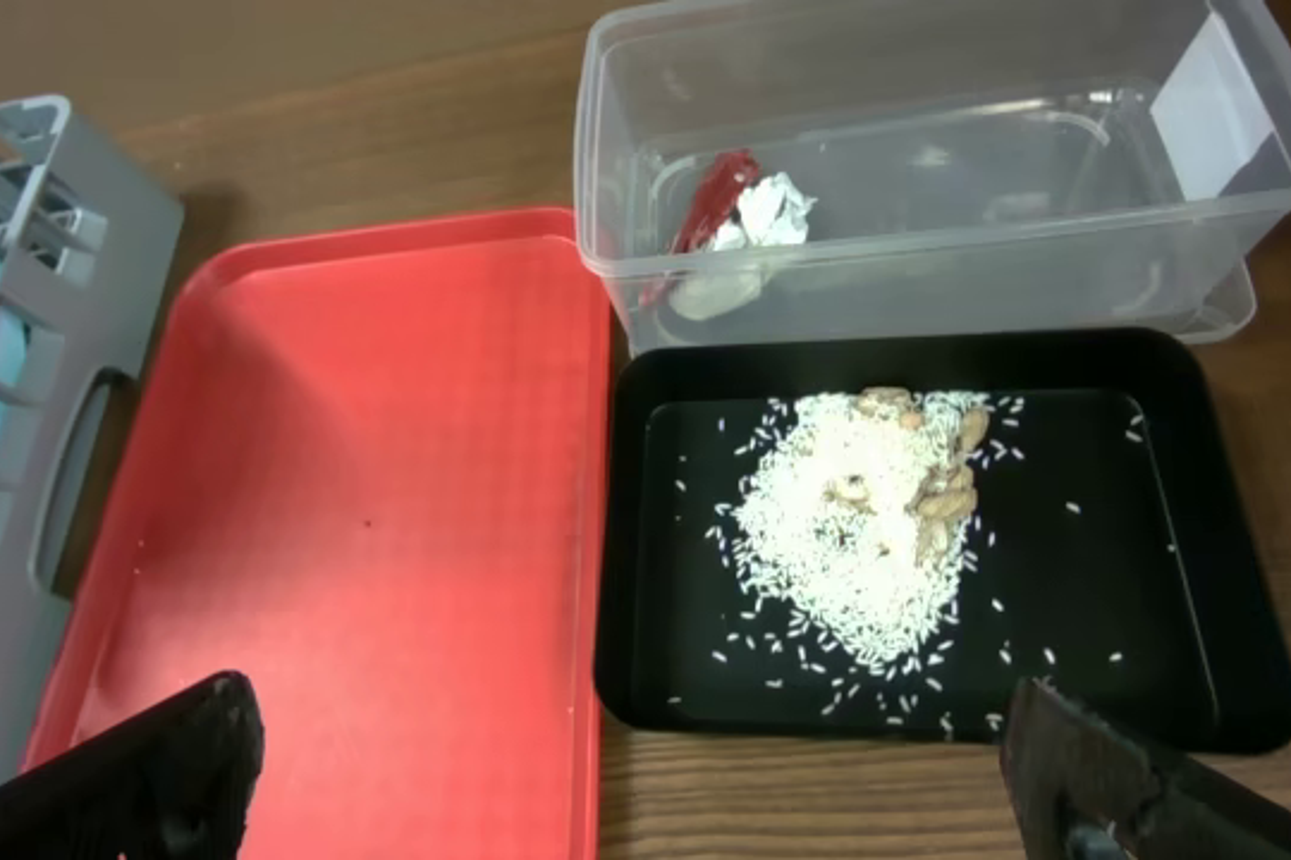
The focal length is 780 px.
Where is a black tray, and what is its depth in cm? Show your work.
Pixel: (1124, 576)
Endpoints: (609, 517), (1251, 544)
Size in pixels = sqrt((1251 - 609)**2 + (544 - 517)**2) = 643 px
True size ~ 27.3 cm
Distance from the camera = focal length * true size / size in pixels = 780 * 27.3 / 643 = 33.1 cm
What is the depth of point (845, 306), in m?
0.375
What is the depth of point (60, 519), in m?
0.453
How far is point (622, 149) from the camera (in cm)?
45.8
